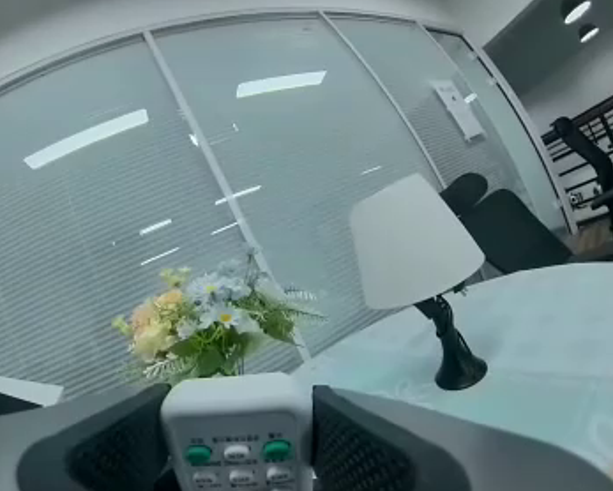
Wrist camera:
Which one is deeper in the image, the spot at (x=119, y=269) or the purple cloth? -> This image doesn't seem to have a purple cloth in it.
Locate the remote and estimate the distance from the camera (centimeters). -> (x=239, y=465), 7.4 centimeters
